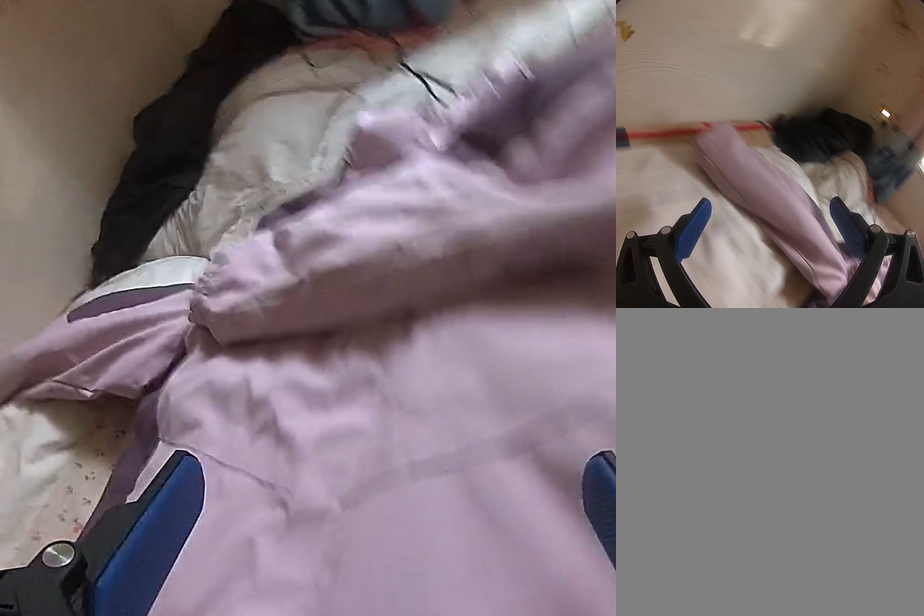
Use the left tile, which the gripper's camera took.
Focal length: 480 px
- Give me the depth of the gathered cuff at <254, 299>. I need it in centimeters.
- 32.0 centimeters
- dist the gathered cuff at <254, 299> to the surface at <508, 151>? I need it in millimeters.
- 198 millimeters
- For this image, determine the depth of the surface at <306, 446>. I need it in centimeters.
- 23.5 centimeters
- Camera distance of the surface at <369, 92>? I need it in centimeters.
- 63.1 centimeters
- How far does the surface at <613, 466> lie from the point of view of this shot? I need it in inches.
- 3.3 inches
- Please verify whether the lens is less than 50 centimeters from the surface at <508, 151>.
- yes
